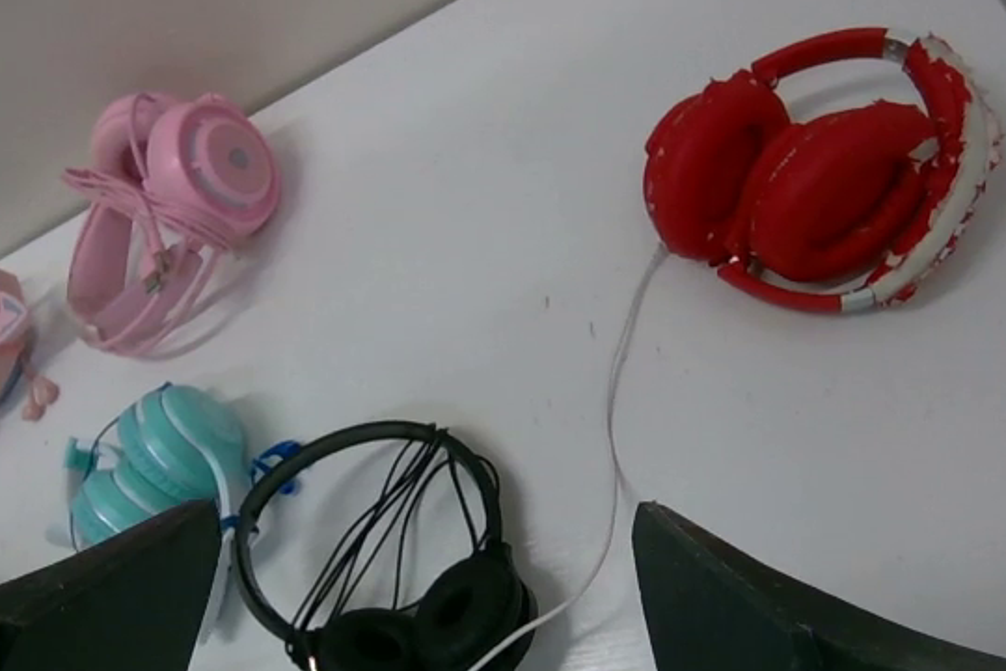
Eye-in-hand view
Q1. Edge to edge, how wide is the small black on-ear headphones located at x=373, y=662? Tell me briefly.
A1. 154 mm wide.

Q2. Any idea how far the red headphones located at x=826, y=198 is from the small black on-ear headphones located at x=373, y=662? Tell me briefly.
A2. approx 325 mm

